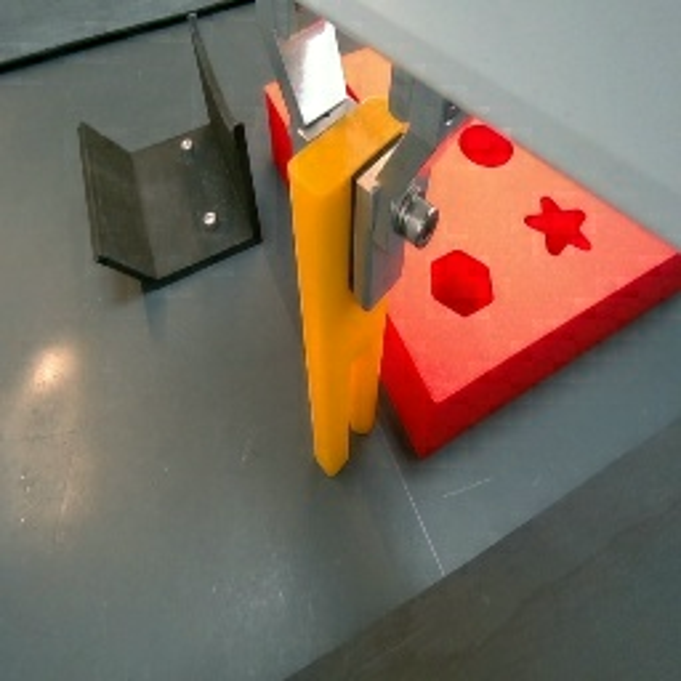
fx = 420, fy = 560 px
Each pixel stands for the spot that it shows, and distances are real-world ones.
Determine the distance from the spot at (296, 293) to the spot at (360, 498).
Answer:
11.5 cm
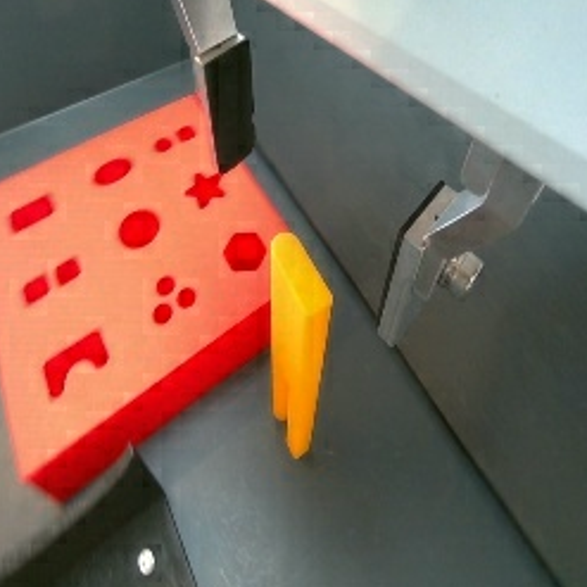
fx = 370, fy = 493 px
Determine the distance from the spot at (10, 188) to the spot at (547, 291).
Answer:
45.2 cm
